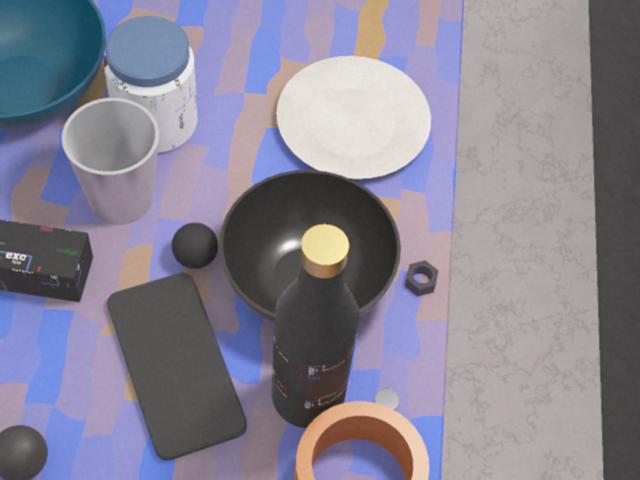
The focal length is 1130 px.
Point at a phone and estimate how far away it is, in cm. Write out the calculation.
Position in the image: (176, 366)
Edge pixels: (132, 379), (220, 350)
Span in pixels = √((220 − 132)² + (379 − 350)²) = 93 px
Actual span ≈ 7.5 cm
Distance = focal length × actual span / span in pixels = 1130 × 7.5 / 93 = 91.1 cm
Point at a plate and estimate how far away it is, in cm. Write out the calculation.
Position in the image: (353, 117)
Edge pixels: (280, 97), (427, 135)
Span in pixels = √((427 − 280)² + (135 − 97)²) = 152 px
Actual span ≈ 14.2 cm
Distance = focal length × actual span / span in pixels = 1130 × 14.2 / 152 = 105.6 cm
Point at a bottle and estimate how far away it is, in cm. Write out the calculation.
Position in the image: (314, 331)
Edge pixels: (275, 324), (357, 328)
Span in pixels = √((357 − 275)² + (328 − 324)²) = 82 px
Actual span ≈ 5.7 cm
Distance = focal length × actual span / span in pixels = 1130 × 5.7 / 82 = 78.5 cm
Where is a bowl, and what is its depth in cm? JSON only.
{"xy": [280, 229], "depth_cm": 98.6}
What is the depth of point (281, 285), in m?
0.967
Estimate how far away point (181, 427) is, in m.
0.889
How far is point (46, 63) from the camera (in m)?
1.081
